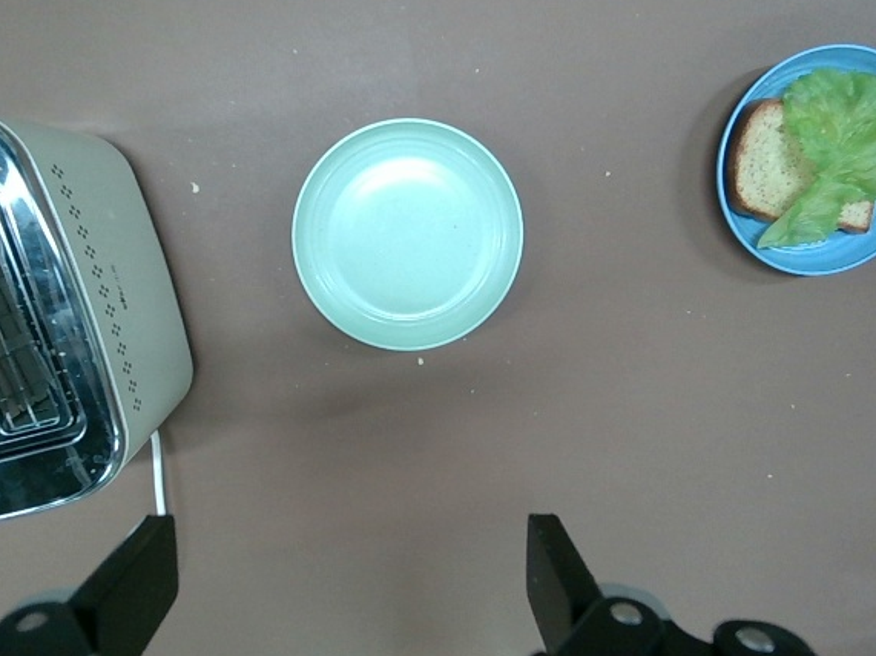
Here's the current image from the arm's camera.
Measured from the fingertips, the smooth mint-green plate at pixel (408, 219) is 38.7 cm away.
Measured along the approach axis, the fingertips are short of the toaster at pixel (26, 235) by 18.4 cm.
In the photo, the toaster is found to the left of the gripper.
